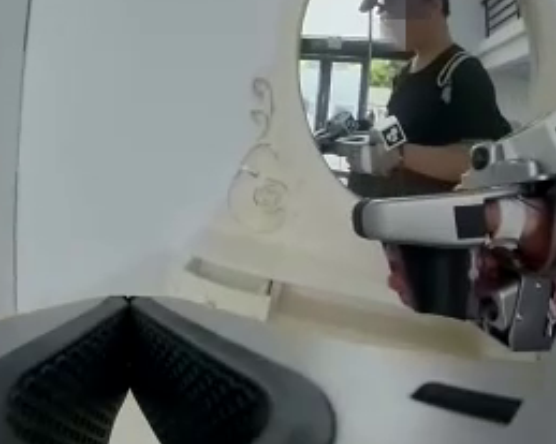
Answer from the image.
**Question:** Compute the depth of the spot at pixel x=391, y=71 in camera coordinates. I need it in cm.
**Answer:** 61.6 cm

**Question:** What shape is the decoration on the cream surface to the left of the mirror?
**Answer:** It is a curly, scroll-like shape.

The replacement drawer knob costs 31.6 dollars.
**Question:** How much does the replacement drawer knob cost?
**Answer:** 31.6 dollars

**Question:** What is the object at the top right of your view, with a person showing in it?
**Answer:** A mirror

**Question:** Tell me the depth offset from the drawer @ x=230, y=279 to the spot at pixel x=28, y=187. I need it in cm.
**Answer:** 25.8 cm

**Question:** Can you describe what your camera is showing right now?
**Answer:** I see black gripper fingers at the bottom, a cream-coloured piece of furniture with a small drawer and a mirror reflecting a person in a black top, and a silver and black mechanical device on the right.

**Question:** Give the depth of the spot at pixel x=344, y=262 relative to the camera. I need it in cm.
**Answer:** 68.6 cm

**Question:** What's the camera's distance to the spot at pixel x=211, y=299 in cm?
**Answer:** 53.6 cm

